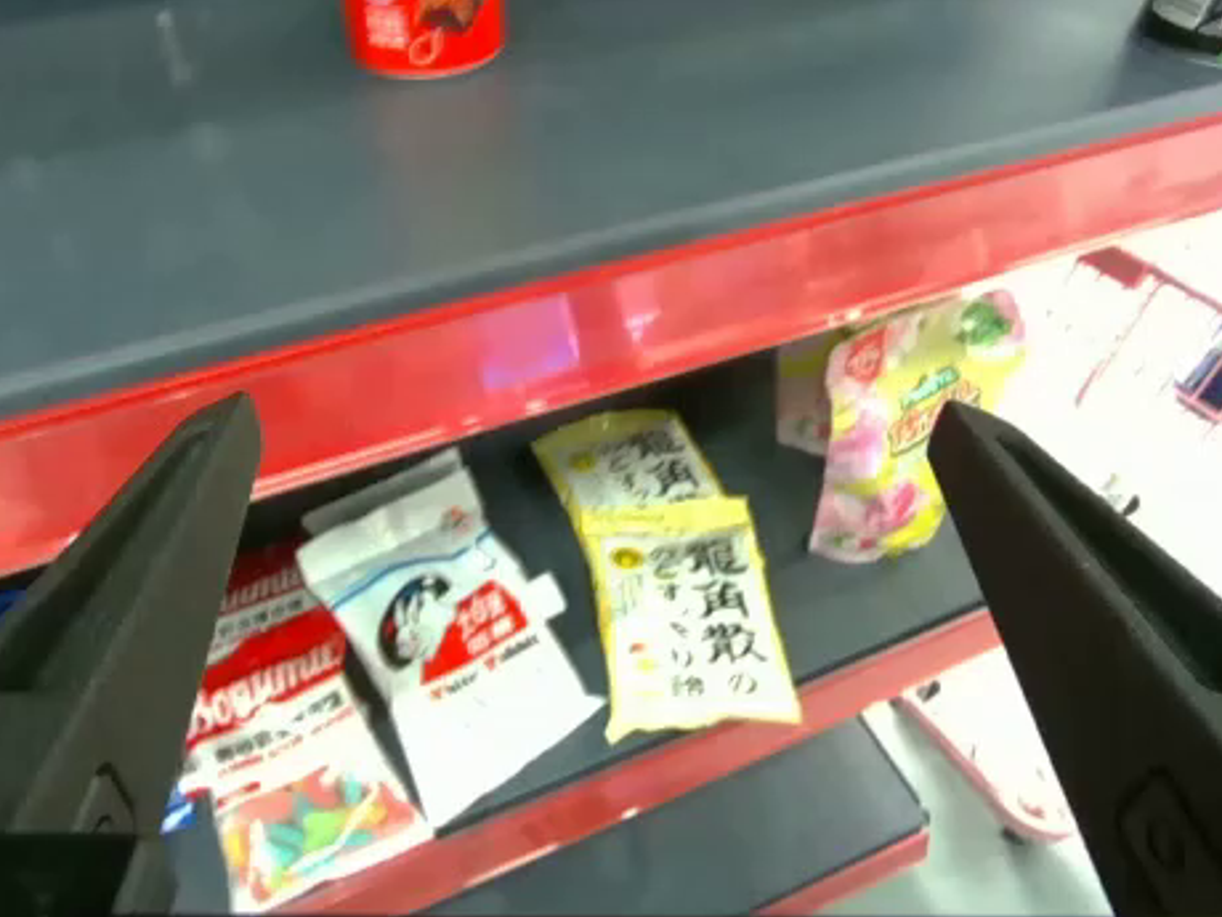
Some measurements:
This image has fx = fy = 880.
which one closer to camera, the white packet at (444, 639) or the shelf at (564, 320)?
Should be the shelf.
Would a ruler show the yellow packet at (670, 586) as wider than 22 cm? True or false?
false
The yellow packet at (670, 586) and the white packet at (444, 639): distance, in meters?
My estimate is 0.173 m.
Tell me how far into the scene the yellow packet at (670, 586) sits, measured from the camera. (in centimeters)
That's 65.4 cm.
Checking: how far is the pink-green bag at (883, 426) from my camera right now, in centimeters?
The depth is 60.8 cm.
